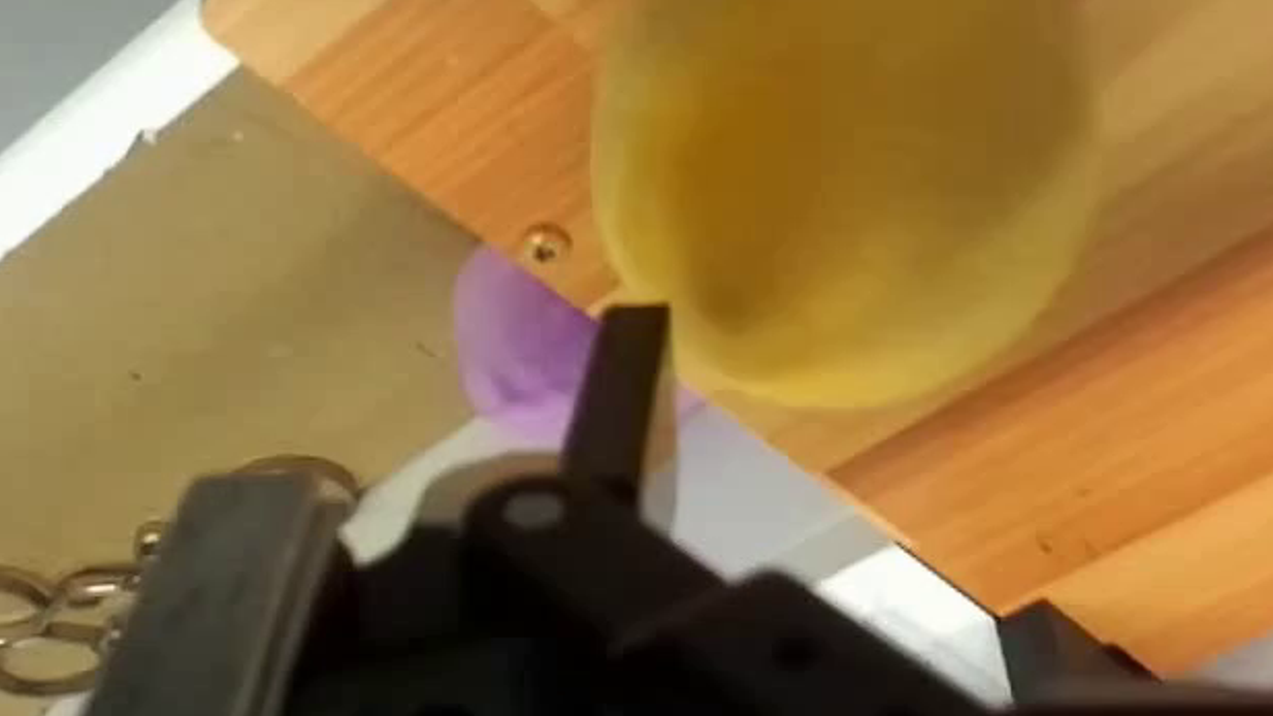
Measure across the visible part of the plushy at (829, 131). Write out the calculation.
True span ≈ 6.0 cm
Endpoints: (591, 143), (1098, 119)
Span in pixels = √((1098 - 591)² + (143 - 119)²) = 508 px
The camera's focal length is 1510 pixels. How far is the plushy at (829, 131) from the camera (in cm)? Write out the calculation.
Distance from the camera = focal length × true span / span in pixels = 1510 × 6.0 / 508 = 17.8 cm
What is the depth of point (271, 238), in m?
0.358
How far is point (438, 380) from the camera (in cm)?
40.6
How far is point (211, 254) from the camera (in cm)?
35.7
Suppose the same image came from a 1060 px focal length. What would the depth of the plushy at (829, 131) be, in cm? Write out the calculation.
Distance from the camera = focal length × true span / span in pixels = 1060 × 6.0 / 508 = 12.5 cm
